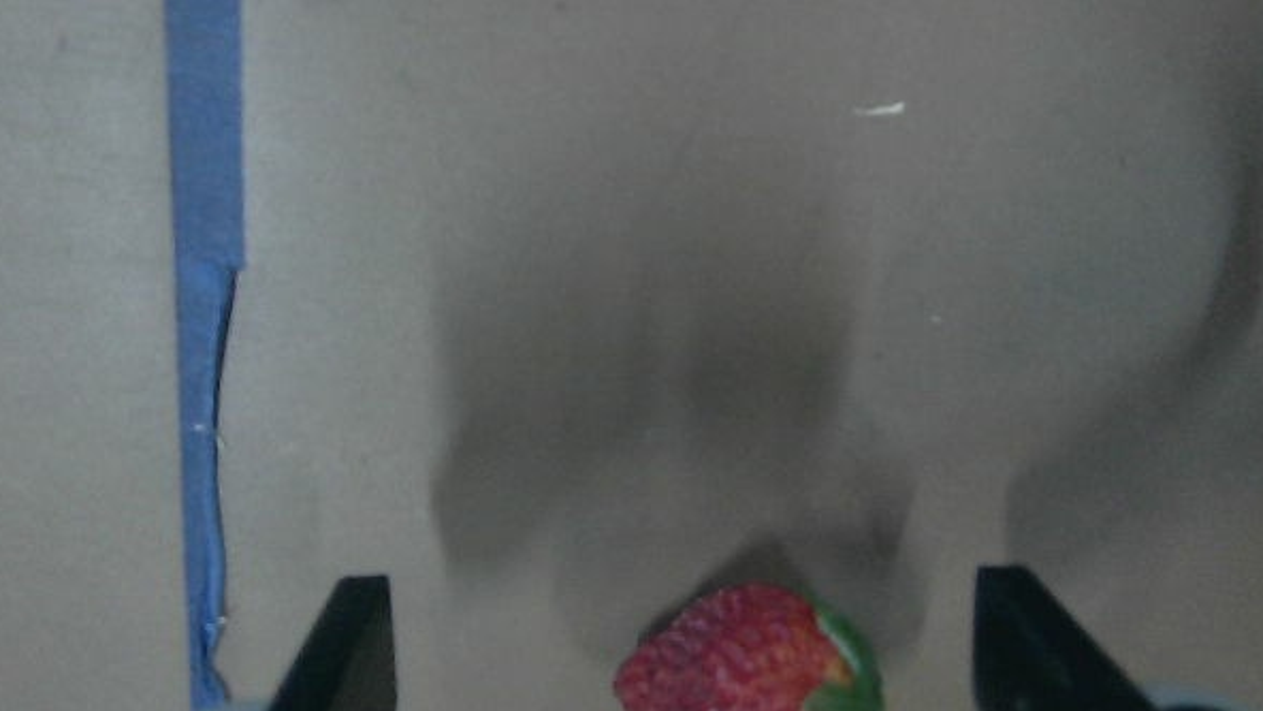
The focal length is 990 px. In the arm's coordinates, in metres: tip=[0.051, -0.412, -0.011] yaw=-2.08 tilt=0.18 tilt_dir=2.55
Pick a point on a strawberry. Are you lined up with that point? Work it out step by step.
Strawberry: pixel (758, 669)
Where the gripper would land: (677, 597)
Error right in the image ~ 0.010 m
Error up in the image ~ 0.005 m (measured parallel to the ground, though from here the point appears below the landing spot)
Image right, in the arm's axes = (cos(yaw), sin(yaw)) = (cos(-2.08), sin(-2.08)) = (-0.487, -0.873)
Image up, in the arm's axes = (-sin(yaw), cos(yaw)) = (0.873, -0.487)
Move = error right * image right + error up * image up = 0.010 * (-0.487, -0.873) + 0.005 * (0.873, -0.487) = (-0.001, -0.011) m
Goal = tip + move = (0.051, -0.412) + (-0.001, -0.011) = (0.050, -0.423) m
Length of the move = sqrt((-0.001)**2 + (-0.011)**2) = 0.011 m
Lined up (within 0.02 m)? 0.011 < 0.02, so yes
